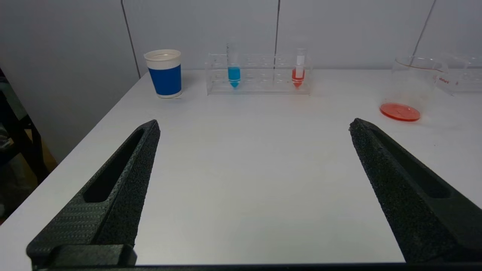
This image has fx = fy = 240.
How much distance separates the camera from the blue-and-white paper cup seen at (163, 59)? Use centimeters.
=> 49.8 centimeters
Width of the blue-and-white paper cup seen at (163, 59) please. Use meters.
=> 0.065 meters
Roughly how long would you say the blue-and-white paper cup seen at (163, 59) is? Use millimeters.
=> 111 millimeters
